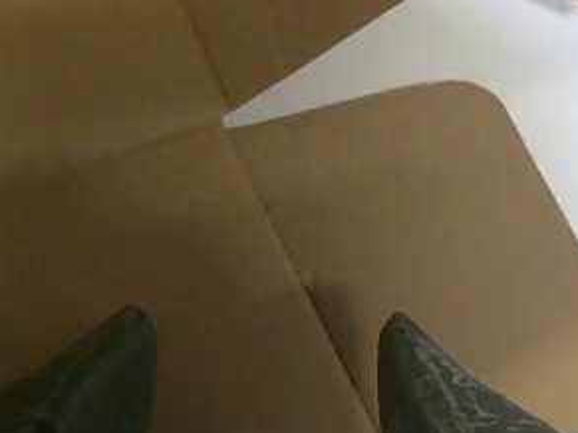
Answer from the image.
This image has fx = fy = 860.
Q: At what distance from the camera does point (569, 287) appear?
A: about 19.3 cm
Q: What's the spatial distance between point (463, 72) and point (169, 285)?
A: about 9.2 cm
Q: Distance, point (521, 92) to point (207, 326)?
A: about 10.2 cm
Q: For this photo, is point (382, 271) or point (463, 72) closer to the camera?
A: point (382, 271)
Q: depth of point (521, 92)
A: about 21.1 cm
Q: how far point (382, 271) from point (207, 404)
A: about 4.6 cm
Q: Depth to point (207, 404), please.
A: about 15.5 cm
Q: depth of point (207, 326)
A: about 16.0 cm
